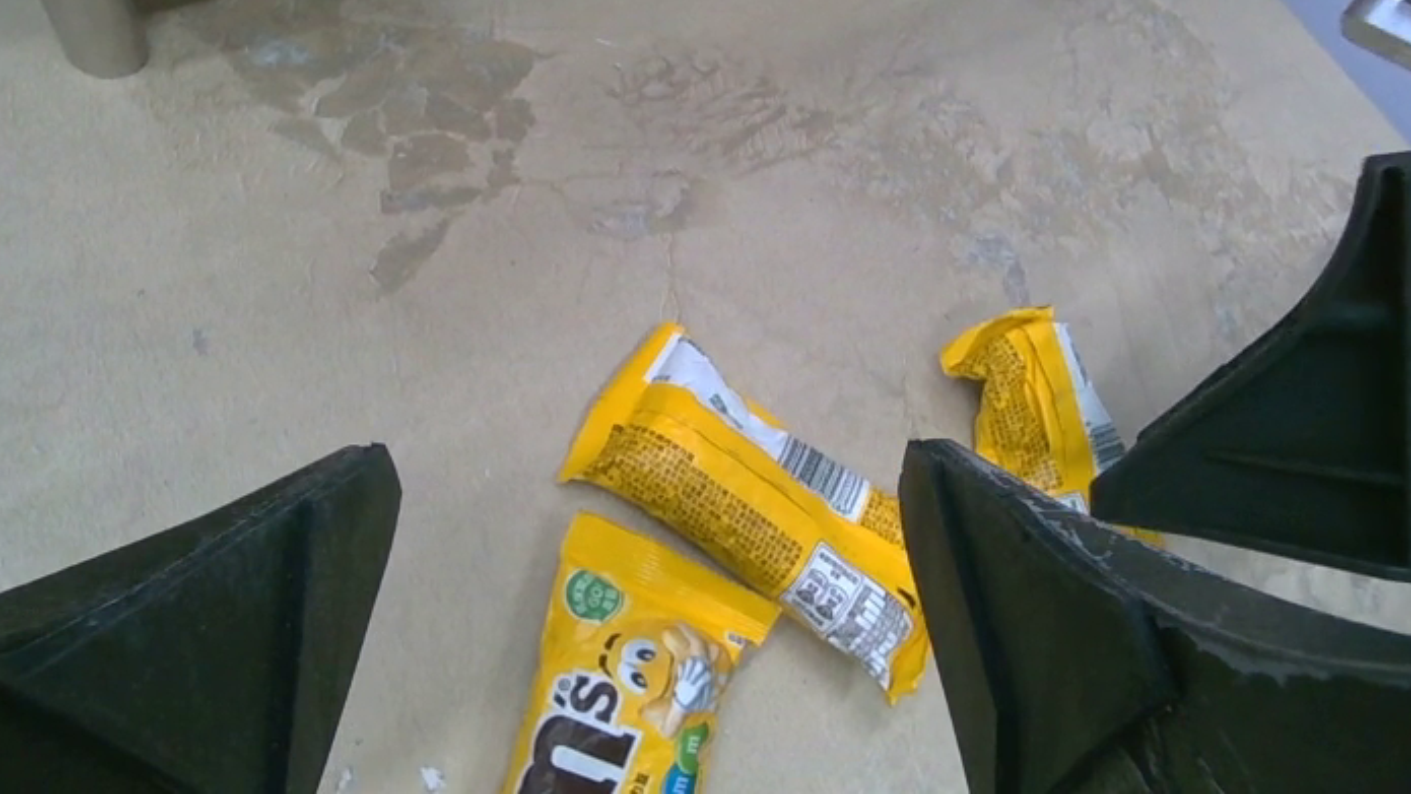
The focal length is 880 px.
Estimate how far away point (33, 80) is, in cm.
26.6
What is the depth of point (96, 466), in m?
0.228
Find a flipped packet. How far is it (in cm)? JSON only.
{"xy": [654, 622], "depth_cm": 23.9}
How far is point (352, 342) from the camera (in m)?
0.264
